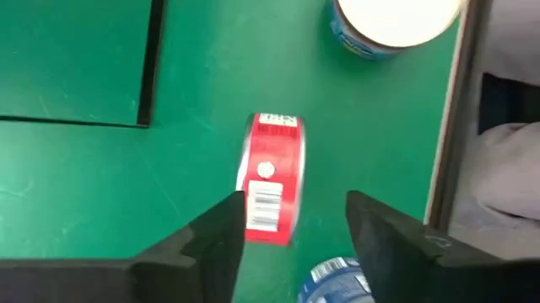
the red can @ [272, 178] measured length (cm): 7.3
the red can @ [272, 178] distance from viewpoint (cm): 13.9
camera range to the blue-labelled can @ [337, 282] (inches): 7.7
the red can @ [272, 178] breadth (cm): 2.8
